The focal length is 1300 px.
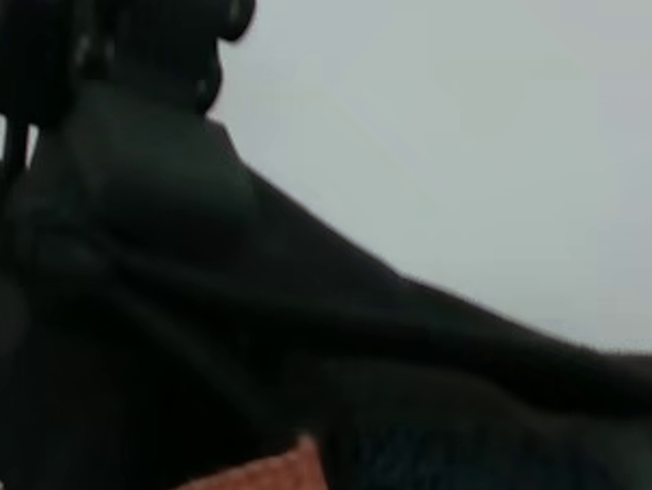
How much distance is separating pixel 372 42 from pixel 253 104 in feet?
0.243

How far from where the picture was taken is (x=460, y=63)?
61.6 centimetres

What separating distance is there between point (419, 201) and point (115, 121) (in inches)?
16.47

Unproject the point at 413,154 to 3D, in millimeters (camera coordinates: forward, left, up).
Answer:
(571, -38, 40)

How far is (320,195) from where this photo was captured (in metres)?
0.550

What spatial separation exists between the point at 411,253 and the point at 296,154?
74 mm

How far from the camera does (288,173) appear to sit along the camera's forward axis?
55.8cm

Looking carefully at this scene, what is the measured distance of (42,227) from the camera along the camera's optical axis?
0.418 feet

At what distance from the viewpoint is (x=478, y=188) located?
0.558 metres

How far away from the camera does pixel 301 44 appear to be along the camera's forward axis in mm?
620

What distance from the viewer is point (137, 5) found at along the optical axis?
0.464ft

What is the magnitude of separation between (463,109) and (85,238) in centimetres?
47.7

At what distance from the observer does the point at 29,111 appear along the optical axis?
0.564 feet

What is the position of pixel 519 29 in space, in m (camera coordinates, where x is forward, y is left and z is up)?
(0.637, -0.095, 0.106)

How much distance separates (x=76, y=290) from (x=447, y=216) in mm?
425

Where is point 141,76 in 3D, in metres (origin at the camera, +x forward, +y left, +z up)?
(0.145, 0.021, 0.019)

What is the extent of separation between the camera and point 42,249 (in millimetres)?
126

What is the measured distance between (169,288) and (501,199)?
1.425 feet
